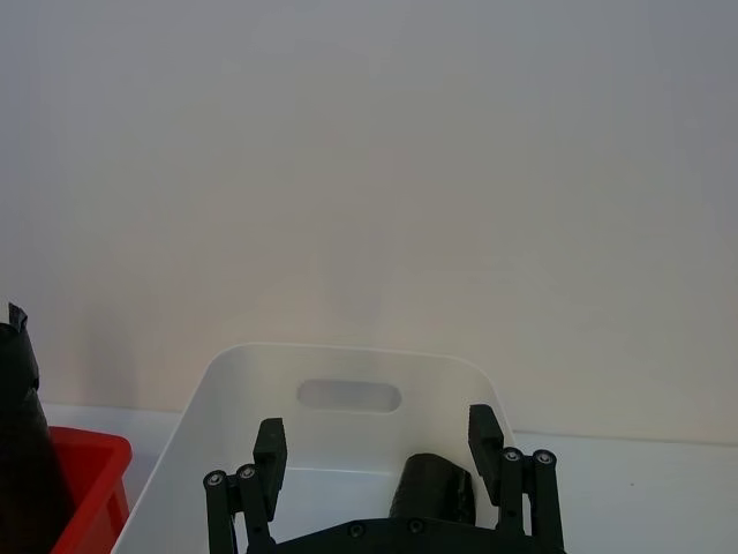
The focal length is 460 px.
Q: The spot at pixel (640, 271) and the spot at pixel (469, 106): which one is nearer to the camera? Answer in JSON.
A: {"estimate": "spot at pixel (469, 106)"}
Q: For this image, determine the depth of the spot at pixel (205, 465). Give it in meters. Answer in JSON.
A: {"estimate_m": 0.302}
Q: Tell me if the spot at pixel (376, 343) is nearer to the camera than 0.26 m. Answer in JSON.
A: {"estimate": false}
